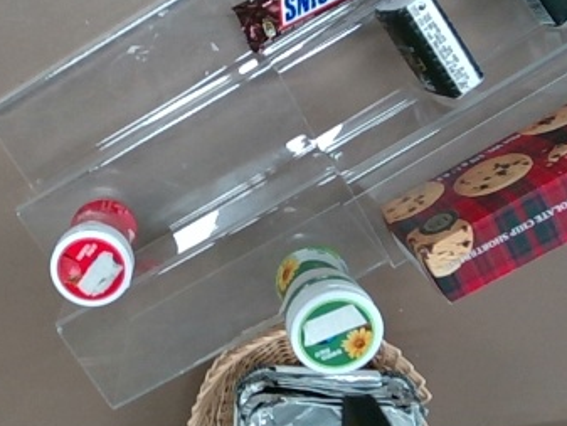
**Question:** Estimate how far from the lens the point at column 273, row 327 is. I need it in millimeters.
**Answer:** 575 mm.

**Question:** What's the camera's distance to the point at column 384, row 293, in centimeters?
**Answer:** 62.7 cm.

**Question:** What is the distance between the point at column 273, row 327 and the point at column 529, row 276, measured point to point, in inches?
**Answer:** 9.4 in.

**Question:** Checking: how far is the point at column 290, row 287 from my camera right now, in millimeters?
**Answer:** 395 mm.

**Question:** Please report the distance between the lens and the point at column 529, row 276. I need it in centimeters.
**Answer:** 63.6 cm.

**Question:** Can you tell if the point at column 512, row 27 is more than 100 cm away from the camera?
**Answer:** No.

